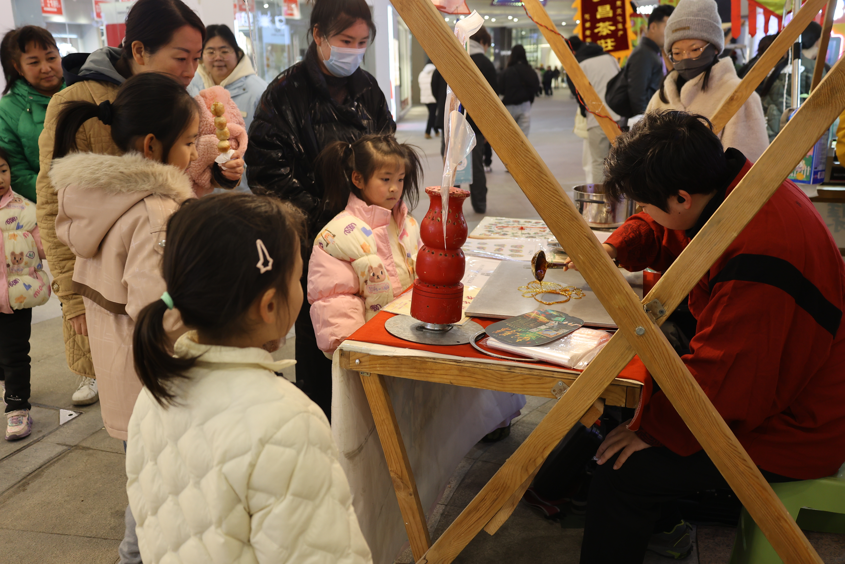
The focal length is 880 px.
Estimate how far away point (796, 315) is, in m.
2.09
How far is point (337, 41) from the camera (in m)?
2.93
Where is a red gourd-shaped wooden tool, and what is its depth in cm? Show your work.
Pixel: (441, 260)
Edge pixels: (434, 325), (451, 188)
Apparent size = sqrt((451 - 434)^2 + (325 - 188)^2) = 138 px
True size: about 33.9 cm
Distance = focal length * true size / apparent size = 880 * 33.9 / 138 = 216.2 cm
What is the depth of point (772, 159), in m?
1.86
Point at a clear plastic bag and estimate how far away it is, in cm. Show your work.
Pixel: (563, 348)
Edge pixels: (488, 346), (609, 340)
Apparent size = sqrt((609 - 488)^2 + (346 - 340)^2) = 121 px
True size: about 29.8 cm
Distance = focal length * true size / apparent size = 880 * 29.8 / 121 = 216.7 cm
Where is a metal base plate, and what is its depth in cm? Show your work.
Pixel: (430, 336)
Edge pixels: (384, 327), (483, 330)
Apparent size = sqrt((483 - 384)^2 + (330 - 327)^2) = 99 px
True size: about 25.9 cm
Distance = focal length * true size / apparent size = 880 * 25.9 / 99 = 230.2 cm
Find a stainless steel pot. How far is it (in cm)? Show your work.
Pixel: (602, 206)
Edge pixels: (574, 194), (627, 218)
Apparent size = sqrt((627 - 574)^2 + (218 - 194)^2) = 58 px
True size: about 20.6 cm
Distance = focal length * true size / apparent size = 880 * 20.6 / 58 = 312.6 cm
